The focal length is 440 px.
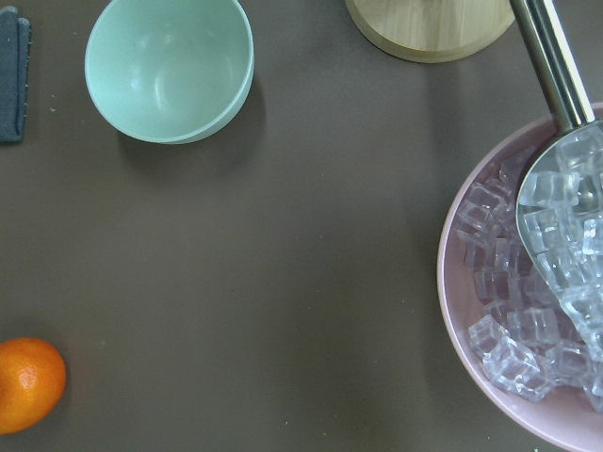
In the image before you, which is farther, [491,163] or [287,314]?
[287,314]

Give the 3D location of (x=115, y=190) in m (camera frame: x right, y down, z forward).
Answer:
(-0.168, -0.030, 0.390)

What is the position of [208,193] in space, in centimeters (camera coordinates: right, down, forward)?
(-8.2, -2.7, 37.8)

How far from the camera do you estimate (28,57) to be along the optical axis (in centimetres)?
41.3

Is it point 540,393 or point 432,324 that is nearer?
point 540,393

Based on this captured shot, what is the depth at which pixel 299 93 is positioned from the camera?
1.232ft

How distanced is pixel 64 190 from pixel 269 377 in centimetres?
24.9

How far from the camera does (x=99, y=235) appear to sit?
389mm

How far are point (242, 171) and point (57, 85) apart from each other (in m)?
0.200

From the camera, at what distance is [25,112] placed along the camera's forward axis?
0.409 meters

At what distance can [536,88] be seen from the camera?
0.349m

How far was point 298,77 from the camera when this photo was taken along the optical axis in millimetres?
377

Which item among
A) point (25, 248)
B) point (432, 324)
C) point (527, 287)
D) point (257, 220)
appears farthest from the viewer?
point (25, 248)

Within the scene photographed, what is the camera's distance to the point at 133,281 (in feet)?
1.249

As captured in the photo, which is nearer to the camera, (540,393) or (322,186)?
(540,393)

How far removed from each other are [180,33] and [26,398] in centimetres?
32.1

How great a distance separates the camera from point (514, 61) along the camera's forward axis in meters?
0.354

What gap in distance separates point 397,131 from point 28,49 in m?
0.355

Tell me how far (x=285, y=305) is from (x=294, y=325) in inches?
0.70

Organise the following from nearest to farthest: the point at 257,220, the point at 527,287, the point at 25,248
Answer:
the point at 527,287, the point at 257,220, the point at 25,248

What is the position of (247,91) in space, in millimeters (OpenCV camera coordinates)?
(-43, -103, 338)

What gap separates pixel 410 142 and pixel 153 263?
0.242 m

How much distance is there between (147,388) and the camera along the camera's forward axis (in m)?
0.371
